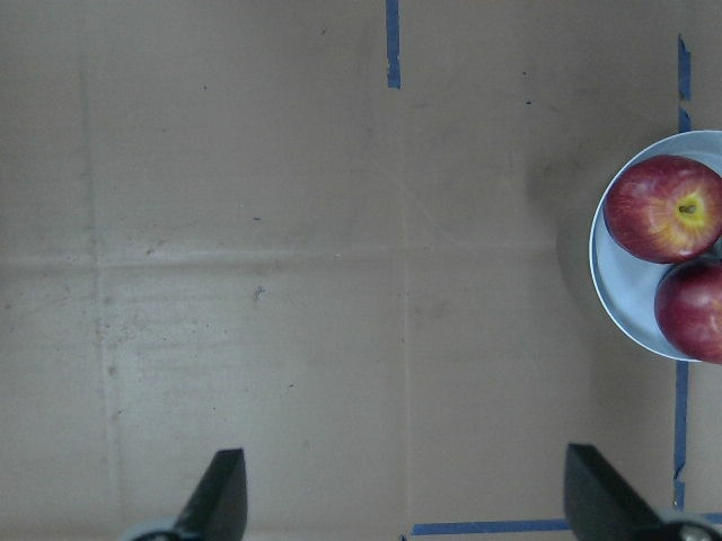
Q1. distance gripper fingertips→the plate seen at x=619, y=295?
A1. It's 33.5 centimeters.

